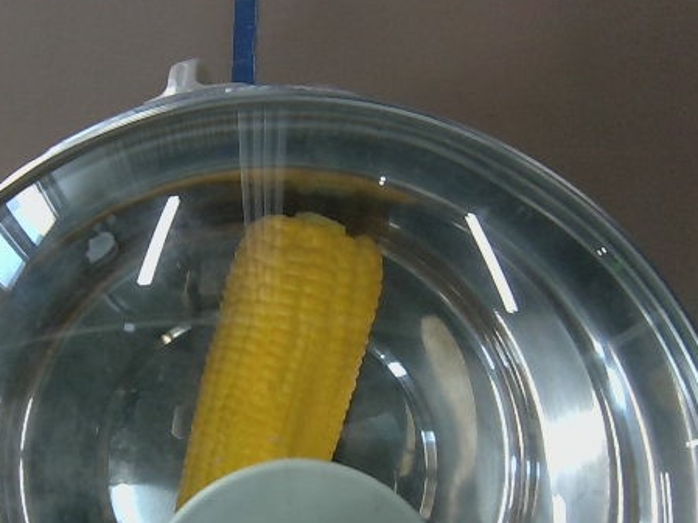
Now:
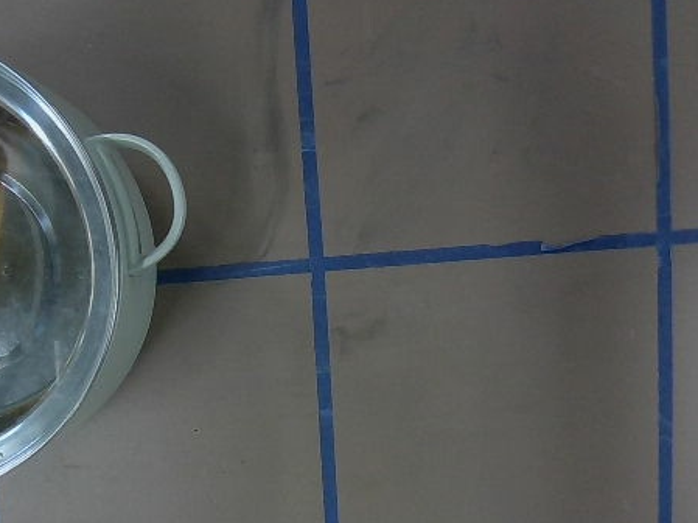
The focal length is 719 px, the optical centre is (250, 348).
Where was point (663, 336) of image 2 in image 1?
out of view
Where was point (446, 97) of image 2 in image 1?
out of view
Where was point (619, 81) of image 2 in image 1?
out of view
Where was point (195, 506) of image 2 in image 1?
out of view
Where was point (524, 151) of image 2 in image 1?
out of view
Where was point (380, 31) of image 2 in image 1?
out of view
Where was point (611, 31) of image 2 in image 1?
out of view
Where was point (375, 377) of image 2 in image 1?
out of view
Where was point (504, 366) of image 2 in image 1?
out of view
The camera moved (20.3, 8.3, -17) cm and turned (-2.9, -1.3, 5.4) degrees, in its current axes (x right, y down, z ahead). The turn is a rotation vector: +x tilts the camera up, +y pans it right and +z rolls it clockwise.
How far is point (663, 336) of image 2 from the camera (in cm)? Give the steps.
Match in image 1: out of view, so can't triangulate
Estimated depth ≈ 49.7 cm
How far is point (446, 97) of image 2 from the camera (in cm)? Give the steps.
Match in image 1: out of view, so can't triangulate
Estimated depth ≈ 47.9 cm
